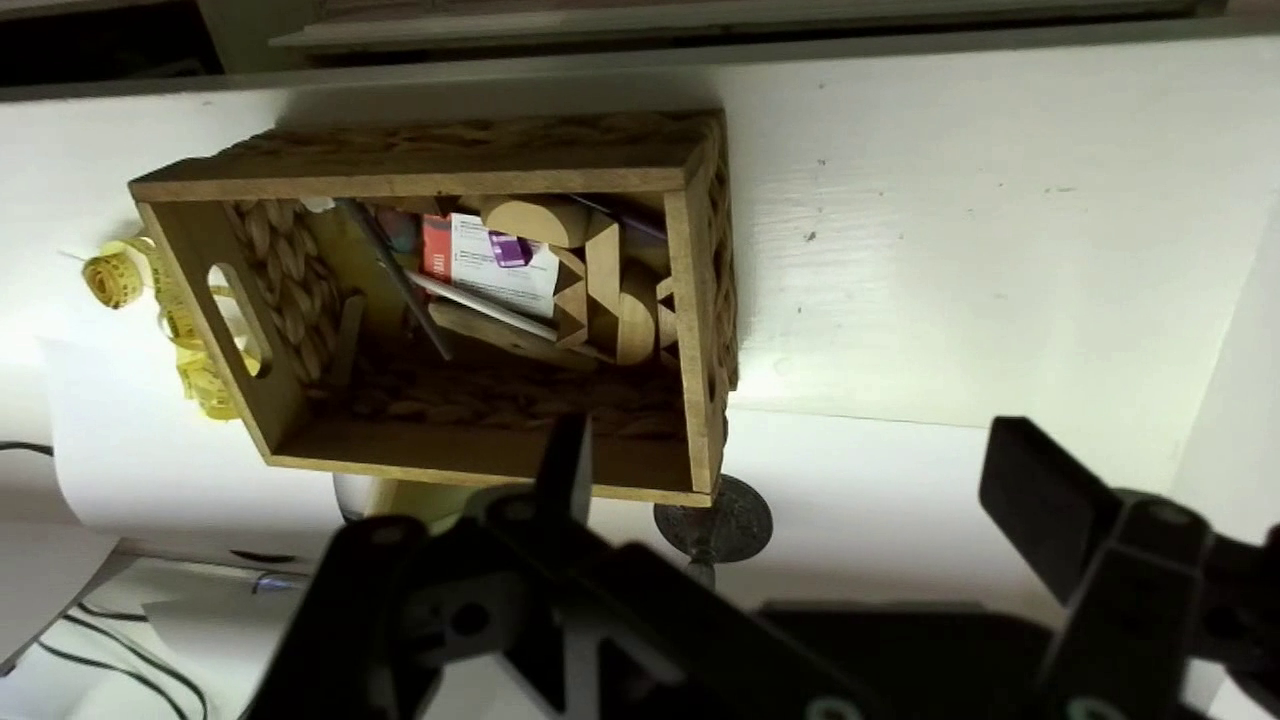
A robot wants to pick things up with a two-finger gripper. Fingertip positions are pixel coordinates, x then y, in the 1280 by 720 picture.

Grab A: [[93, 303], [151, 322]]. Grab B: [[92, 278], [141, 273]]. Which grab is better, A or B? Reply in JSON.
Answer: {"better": "B", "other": "misses"}

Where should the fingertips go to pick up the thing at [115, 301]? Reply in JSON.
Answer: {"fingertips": [[87, 227], [142, 321]]}

